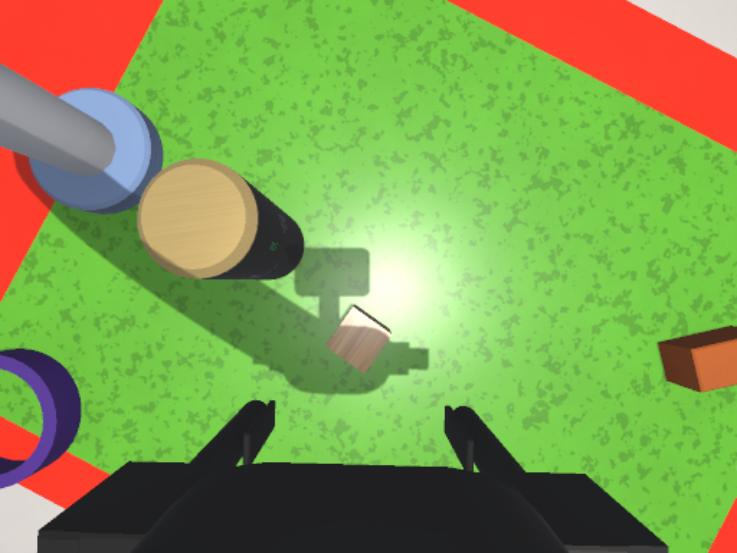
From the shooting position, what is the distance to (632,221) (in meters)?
0.302

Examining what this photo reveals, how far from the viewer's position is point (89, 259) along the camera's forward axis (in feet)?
0.988

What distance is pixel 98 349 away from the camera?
0.985 ft

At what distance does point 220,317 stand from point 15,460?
192 mm

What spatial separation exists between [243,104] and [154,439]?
10.54 inches

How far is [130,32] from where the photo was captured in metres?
0.304

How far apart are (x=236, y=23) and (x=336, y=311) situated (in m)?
0.237

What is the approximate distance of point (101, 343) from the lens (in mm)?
300

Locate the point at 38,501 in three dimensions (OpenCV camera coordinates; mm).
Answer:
(-771, 526, 911)

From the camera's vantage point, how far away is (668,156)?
0.993ft

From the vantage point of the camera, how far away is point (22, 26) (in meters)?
0.303

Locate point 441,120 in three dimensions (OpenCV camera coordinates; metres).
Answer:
(0.056, -0.121, 0.303)

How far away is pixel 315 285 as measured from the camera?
0.301 m

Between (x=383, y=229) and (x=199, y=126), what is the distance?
0.538ft
